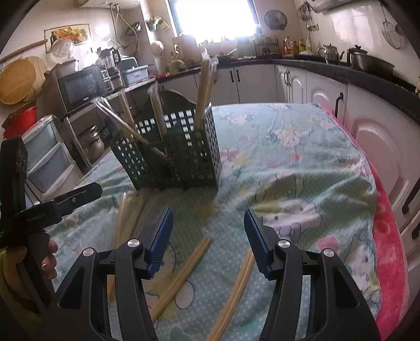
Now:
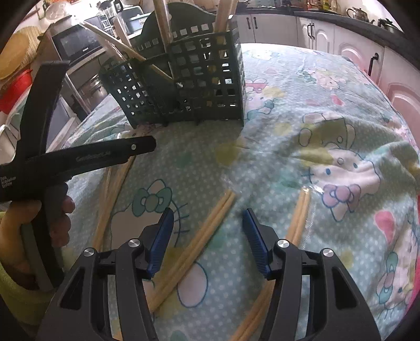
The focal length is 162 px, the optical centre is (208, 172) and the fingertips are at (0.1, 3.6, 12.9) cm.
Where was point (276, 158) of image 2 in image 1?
[238, 213]
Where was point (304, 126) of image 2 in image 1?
[260, 188]
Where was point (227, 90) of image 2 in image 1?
[205, 167]
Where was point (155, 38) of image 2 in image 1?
[152, 119]
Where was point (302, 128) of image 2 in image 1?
[258, 189]
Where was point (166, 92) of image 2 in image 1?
[161, 165]
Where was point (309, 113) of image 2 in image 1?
[266, 177]
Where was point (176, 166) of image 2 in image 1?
[171, 221]
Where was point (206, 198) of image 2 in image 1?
[192, 241]
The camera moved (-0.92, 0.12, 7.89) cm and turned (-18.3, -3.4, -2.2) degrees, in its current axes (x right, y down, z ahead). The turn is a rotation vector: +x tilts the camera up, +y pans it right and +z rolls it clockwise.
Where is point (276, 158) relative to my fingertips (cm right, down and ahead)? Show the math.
Match in image 1: (238, 213)
Lens distortion: too large to triangulate
Depth by eye ≈ 13.9 cm
Right of the camera ≈ 6.2 cm
Down from the camera ≈ -1.3 cm
Offset = (right, down, depth) − fingertips = (6.2, -1.3, 13.9) − (0.1, 3.6, 12.9) = (6.1, -4.9, 1.0) cm
Would closing now pinch that exact spot? no
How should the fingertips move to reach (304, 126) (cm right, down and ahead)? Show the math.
Match in image 1: (260, 188)
Lens distortion: too large to triangulate
Depth by eye ≈ 14.5 cm
Right of the camera ≈ 10.2 cm
Down from the camera ≈ -4.9 cm
Offset = (right, down, depth) − fingertips = (10.2, -4.9, 14.5) − (0.1, 3.6, 12.9) = (10.1, -8.5, 1.6) cm
Would closing now pinch that exact spot? no
